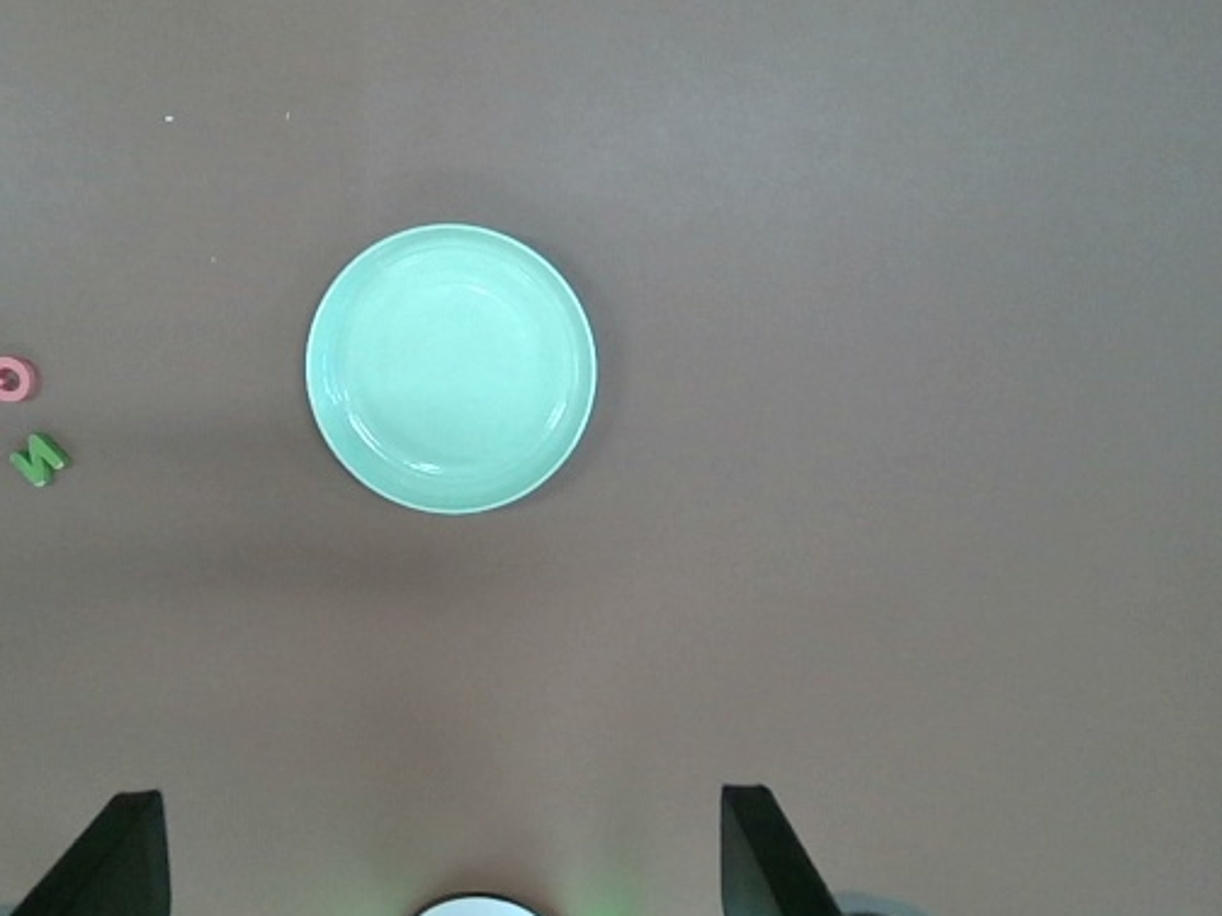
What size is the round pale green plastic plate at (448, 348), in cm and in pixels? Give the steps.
Real size ~ 19.9 cm
Opposite edges: (450, 224), (450, 513)
Size in pixels = 513 - 224 = 289 px
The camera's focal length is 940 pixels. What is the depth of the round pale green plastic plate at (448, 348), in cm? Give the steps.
Depth = focal length * real size / size in pixels = 940 * 19.9 / 289 = 64.7 cm
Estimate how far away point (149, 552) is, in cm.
70.4
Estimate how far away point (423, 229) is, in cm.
62.3
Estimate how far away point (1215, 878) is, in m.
0.728
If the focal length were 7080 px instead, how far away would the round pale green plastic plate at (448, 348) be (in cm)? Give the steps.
Depth = focal length * real size / size in pixels = 7080 * 19.9 / 289 = 487.5 cm
